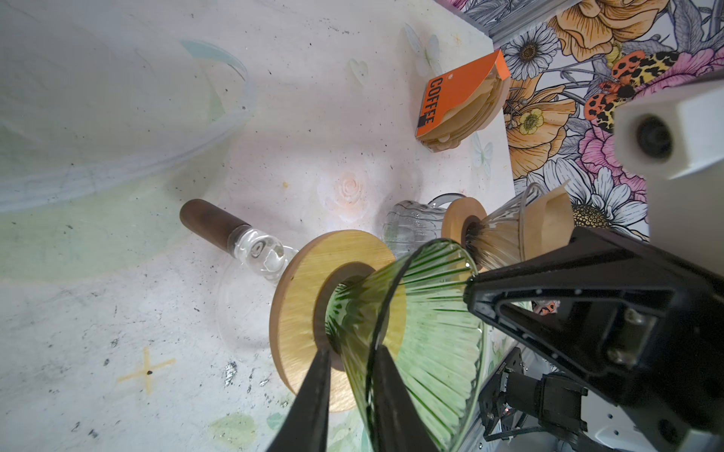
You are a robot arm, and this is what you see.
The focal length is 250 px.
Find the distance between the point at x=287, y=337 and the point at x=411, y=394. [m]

0.078 m.

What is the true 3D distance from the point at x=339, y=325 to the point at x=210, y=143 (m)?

0.189 m.

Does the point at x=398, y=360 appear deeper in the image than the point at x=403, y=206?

No.

